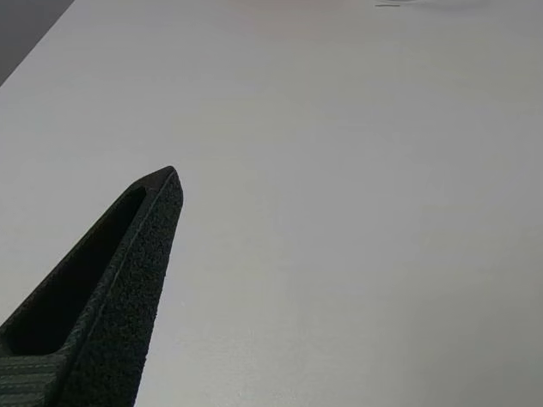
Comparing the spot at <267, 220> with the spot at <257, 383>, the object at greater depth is the spot at <267, 220>.
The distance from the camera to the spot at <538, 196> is 27.3cm.
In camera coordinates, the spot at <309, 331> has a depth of 24.1cm.
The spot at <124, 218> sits 10.6cm from the camera.
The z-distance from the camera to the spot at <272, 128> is 34.5cm.
